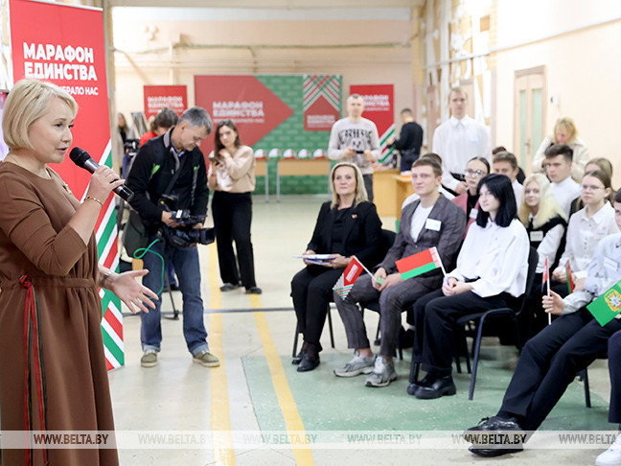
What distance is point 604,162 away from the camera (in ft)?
18.1

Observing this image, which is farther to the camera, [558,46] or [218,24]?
[218,24]

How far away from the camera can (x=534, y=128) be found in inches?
372

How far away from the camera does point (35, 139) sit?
231 cm

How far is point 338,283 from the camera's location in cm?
491

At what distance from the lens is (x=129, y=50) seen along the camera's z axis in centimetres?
1671

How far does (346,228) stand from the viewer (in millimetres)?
5183

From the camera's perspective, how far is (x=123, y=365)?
16.9 ft

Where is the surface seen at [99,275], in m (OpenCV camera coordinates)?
(-0.69, 0.14, 2.59)

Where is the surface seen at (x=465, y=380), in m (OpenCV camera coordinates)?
(0.94, 0.90, 4.77)

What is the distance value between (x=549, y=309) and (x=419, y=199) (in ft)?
4.85

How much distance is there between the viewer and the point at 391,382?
4.73 m

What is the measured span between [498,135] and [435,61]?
3.22 meters

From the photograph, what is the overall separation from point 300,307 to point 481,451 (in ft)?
6.37

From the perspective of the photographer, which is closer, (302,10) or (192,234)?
(192,234)

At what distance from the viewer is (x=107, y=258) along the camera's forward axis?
495cm

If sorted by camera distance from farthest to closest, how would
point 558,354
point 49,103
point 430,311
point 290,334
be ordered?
1. point 290,334
2. point 430,311
3. point 558,354
4. point 49,103

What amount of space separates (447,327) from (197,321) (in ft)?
5.55

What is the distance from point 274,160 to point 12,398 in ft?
48.1

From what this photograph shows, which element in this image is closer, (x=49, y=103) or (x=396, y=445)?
(x=49, y=103)

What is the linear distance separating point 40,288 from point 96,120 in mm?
2549

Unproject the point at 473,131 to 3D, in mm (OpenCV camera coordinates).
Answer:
(1604, -992, 7677)

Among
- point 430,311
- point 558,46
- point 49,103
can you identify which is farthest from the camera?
point 558,46
